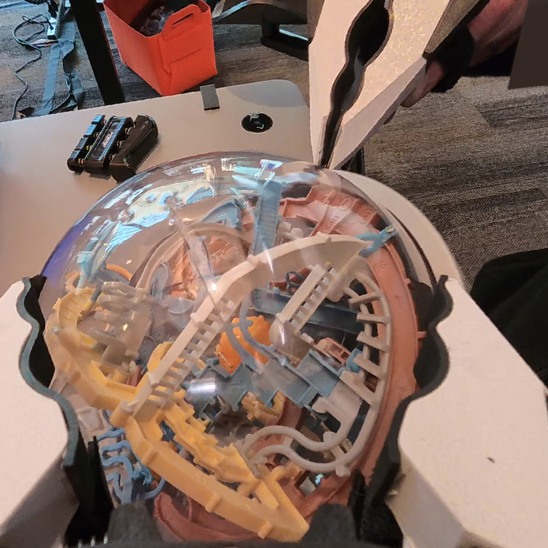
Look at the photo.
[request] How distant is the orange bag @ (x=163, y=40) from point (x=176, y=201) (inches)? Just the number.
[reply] 65.6
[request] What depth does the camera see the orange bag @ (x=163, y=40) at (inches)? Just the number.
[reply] 60.5
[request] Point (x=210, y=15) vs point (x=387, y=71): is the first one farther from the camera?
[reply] Yes.
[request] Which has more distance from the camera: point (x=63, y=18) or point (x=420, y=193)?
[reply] point (x=63, y=18)
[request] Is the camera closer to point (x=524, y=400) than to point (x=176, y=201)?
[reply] Yes.
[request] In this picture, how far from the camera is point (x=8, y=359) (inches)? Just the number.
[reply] 3.2
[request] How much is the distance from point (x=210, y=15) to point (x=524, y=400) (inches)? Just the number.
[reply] 75.1
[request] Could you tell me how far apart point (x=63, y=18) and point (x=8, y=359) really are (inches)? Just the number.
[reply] 105.9
